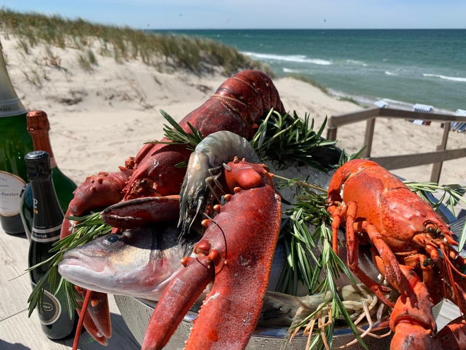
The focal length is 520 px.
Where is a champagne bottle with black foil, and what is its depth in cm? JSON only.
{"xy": [45, 241], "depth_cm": 87.4}
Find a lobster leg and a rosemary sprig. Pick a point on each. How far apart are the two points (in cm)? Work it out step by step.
Lobster leg: at (355, 246), depth ≈ 69.6 cm
Rosemary sprig: at (60, 249), depth ≈ 77.0 cm
Offset across the image ≈ 42.2 cm
Depth offset = 77.0 - 69.6 = 7.4 cm
Straight-line distance = √(offset across the image² + depth offset²) = √(42.2² + 7.4²) = 42.8 cm
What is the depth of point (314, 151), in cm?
102.7
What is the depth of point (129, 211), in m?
0.630
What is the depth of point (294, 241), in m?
0.700
